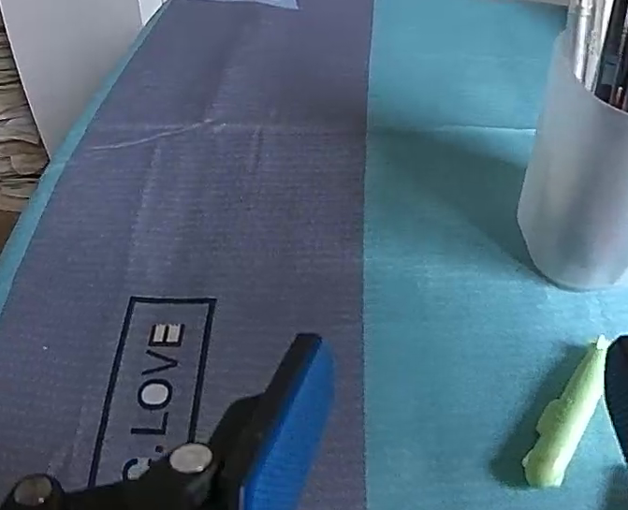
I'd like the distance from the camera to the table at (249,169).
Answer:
28.7 centimeters
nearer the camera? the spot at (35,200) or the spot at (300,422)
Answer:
The spot at (300,422)
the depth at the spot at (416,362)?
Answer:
21.3 centimeters
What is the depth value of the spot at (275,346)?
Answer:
22.2 centimeters
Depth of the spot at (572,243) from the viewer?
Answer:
21.1 centimeters
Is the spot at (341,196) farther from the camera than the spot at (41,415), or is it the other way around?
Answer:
The spot at (341,196)
